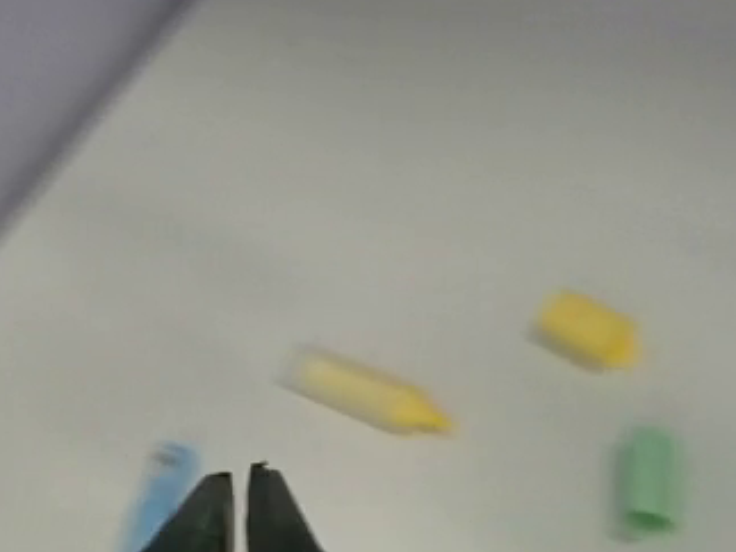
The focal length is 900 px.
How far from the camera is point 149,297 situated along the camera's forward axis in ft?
1.843

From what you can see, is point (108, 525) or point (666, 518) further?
point (108, 525)

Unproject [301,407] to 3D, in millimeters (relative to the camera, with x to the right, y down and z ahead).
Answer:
(-35, 70, 473)

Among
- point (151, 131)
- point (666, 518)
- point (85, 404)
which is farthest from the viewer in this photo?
point (151, 131)

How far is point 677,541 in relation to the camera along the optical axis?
1.216ft

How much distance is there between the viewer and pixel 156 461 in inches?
19.07

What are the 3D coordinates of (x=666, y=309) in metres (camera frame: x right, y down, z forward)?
(0.138, 0.016, 0.435)

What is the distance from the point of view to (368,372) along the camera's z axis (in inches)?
18.25

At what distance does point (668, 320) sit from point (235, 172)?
297 millimetres

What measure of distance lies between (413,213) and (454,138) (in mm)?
57

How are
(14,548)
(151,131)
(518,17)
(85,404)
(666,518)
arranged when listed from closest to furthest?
(666,518), (14,548), (85,404), (518,17), (151,131)

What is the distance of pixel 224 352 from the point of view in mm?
514

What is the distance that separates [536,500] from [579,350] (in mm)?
76

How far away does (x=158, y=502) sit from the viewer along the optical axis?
0.468 meters

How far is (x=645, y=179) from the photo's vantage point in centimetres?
48.3

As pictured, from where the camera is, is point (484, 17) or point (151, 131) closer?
point (484, 17)

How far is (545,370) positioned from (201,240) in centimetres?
24.5

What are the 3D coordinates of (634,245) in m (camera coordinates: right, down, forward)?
(0.130, -0.014, 0.462)

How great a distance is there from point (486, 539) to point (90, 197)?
395 mm

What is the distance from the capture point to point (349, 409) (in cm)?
45.6

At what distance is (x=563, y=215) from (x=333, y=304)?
131 mm

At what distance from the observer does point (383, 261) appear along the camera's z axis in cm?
51.2

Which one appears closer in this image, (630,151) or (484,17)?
(630,151)
